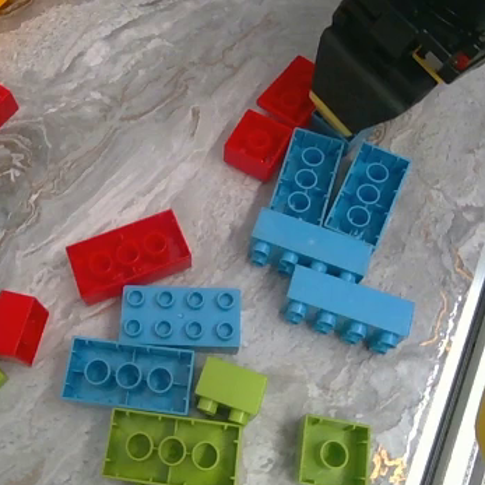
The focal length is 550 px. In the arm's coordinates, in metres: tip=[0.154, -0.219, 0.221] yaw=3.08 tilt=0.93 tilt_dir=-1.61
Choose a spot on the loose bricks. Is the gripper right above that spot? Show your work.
Loose bricks: at (178, 316)
Going straight down, the gripper lands at: (215, 462)
Error right in the picture ≈ -0.018 m
Error up in the picture ≈ 0.070 m
Picture right, in the arm's axes = (cos(yaw), sin(yaw)) = (cos(3.08), sin(3.08)) = (-0.998, 0.062)
Picture up, in the arm's axes = (-sin(yaw), cos(yaw)) = (-0.062, -0.998)
Move = error right × picture right + error up × picture up = -0.018 × (-0.998, 0.062) + 0.070 × (-0.062, -0.998) = (0.014, -0.071) m
Goal = tip + move = (0.154, -0.219) + (0.014, -0.071) = (0.168, -0.290) m
Distance to move = √(0.014² + (-0.071)²) = 0.072 m
Lined up (within 0.02 m)? 0.072 ≥ 0.02, so no
